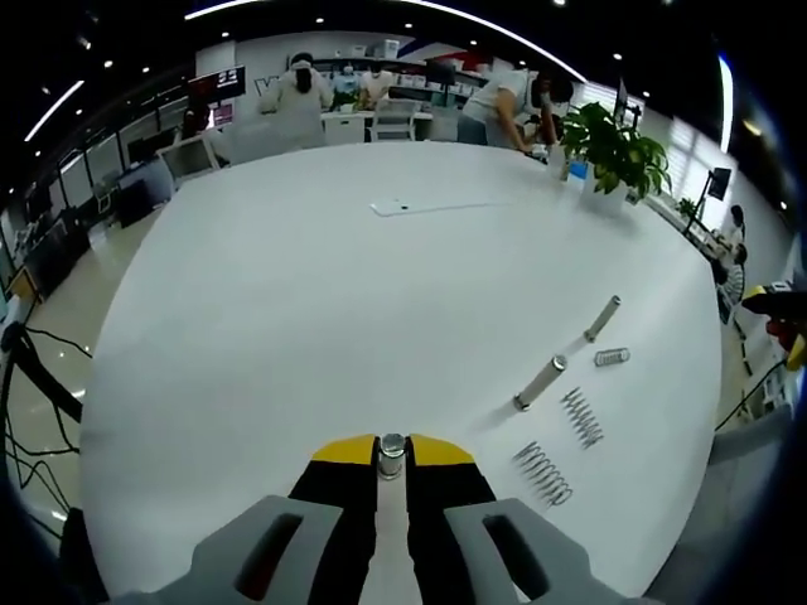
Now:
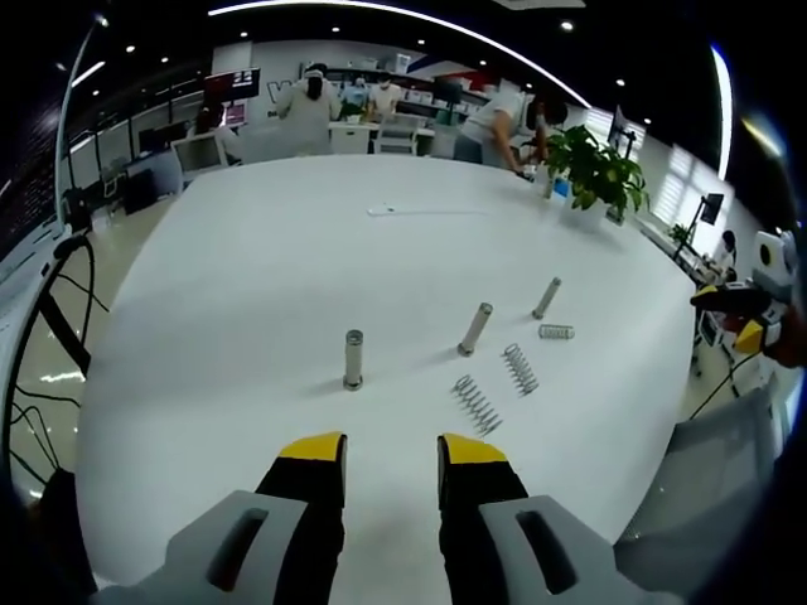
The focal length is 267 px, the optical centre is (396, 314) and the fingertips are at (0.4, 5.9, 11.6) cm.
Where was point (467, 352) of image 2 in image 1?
[524, 406]
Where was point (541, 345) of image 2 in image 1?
[598, 377]
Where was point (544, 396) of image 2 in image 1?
[607, 444]
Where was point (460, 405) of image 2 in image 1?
[524, 475]
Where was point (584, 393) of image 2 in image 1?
[642, 429]
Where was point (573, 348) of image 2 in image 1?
[628, 373]
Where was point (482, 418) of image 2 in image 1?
[547, 488]
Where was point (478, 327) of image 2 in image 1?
[541, 381]
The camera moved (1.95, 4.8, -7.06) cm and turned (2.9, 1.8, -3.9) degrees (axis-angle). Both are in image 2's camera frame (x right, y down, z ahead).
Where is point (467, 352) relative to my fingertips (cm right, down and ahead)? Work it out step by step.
Match in image 1: (524, 406)
Lens distortion: too large to triangulate
Depth: about 24.9 cm
Right of the camera: about 6.8 cm
Down from the camera: about 3.6 cm
Offset = (right, down, depth) - fingertips = (6.8, 3.6, 24.9) - (0.4, 5.9, 11.6) = (6.4, -2.3, 13.3) cm
If I closed now, would that point be between the fingertips? no
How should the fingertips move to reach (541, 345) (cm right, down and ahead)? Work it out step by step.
Match in image 1: (598, 377)
Lens distortion: too large to triangulate
Depth: about 27.2 cm
Right of the camera: about 16.6 cm
Down from the camera: about 3.6 cm
Offset = (right, down, depth) - fingertips = (16.6, 3.6, 27.2) - (0.4, 5.9, 11.6) = (16.2, -2.3, 15.6) cm
If I closed now, would that point be between the fingertips? no
